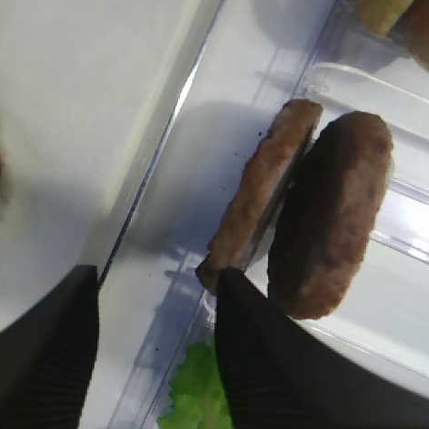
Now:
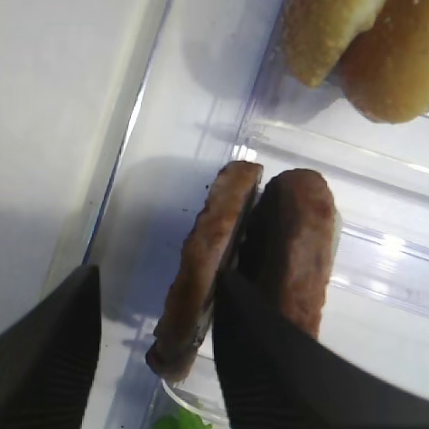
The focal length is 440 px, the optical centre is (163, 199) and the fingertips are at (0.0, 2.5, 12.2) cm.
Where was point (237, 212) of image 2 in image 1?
[299, 141]
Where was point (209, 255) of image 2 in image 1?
[270, 175]
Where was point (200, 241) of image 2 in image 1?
[262, 163]
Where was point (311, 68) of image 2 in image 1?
[383, 12]
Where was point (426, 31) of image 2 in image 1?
out of view
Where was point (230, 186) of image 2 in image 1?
[294, 117]
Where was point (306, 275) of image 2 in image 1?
[358, 203]
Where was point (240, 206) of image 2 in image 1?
[302, 136]
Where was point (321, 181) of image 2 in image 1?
[381, 122]
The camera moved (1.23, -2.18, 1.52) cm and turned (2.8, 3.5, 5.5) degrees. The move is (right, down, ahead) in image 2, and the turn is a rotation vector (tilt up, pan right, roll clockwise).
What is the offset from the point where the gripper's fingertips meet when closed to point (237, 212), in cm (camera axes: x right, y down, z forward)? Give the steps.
Same point in image 1: (299, 141)
Lens distortion: small
With the camera's turn undone = (299, 141) rotated by (-2.8, -3.5, -5.5) degrees = (264, 152)
Parallax in y = 152 - 212 = -60 px
Pixels from centre = 152 - 199 = -47 px
Depth = (focal length × move down - pixels from centre × move ahead) / parallax = (440 × (-2.18) - (-47) × 1.52) / (-60) = (-959.2 - (-71.44)) / (-60) = -887.76 / (-60) = 14.8 cm
Right of the camera = (x - centre x) × depth / focal length = (237 - 163) × 14.8 / 440 = 2.5 cm
Down from the camera = (y - centre y) × depth / focal length = (212 - 199) × 14.8 / 440 = 0.4 cm
Offset = (right, down, depth) - fingertips = (2.5, 0.4, 14.8) - (0.0, 2.5, 12.2) = (2.5, -2.1, 2.6) cm
Between the fingers? no
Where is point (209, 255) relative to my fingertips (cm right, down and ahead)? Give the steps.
Same point in image 1: (270, 175)
Lens distortion: small
With the camera's turn undone = (270, 175) rotated by (-2.8, -3.5, -5.5) degrees = (240, 188)
Parallax in y = 188 - 255 = -67 px
Pixels from centre = 188 - 199 = -11 px
Depth = (focal length × move down - pixels from centre × move ahead) / parallax = (440 × (-2.18) - (-11) × 1.52) / (-67) = (-959.2 - (-16.72)) / (-67) = -942.48 / (-67) = 14.1 cm
Right of the camera = (x - centre x) × depth / focal length = (209 - 163) × 14.1 / 440 = 1.5 cm
Down from the camera = (y - centre y) × depth / focal length = (255 - 199) × 14.1 / 440 = 1.8 cm
Offset = (right, down, depth) - fingertips = (1.5, 1.8, 14.1) - (0.0, 2.5, 12.2) = (1.5, -0.7, 1.9) cm
Between the fingers? no
